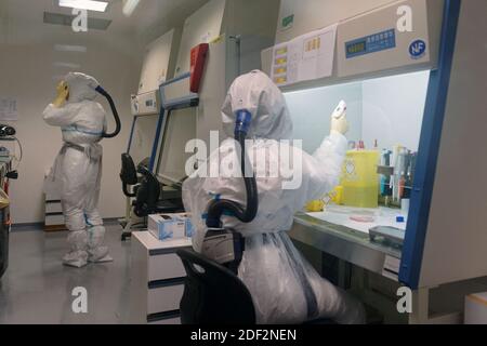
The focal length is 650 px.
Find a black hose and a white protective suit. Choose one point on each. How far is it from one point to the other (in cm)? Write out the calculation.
Black hose: pixel (232, 204), depth: about 244.4 cm
White protective suit: pixel (276, 210), depth: about 250.2 cm
Gap in the image plane: about 17.1 cm
Depth gap = 250.2 - 244.4 = 5.8 cm
Distance = sqrt(gap in the image plane^2 + depth gap^2) = sqrt(17.1^2 + 5.8^2) = 18.1 cm
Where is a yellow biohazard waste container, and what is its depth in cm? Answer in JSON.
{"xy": [360, 178], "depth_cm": 298.7}
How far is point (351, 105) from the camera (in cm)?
307.8
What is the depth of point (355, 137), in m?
3.134
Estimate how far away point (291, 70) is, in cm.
286.4
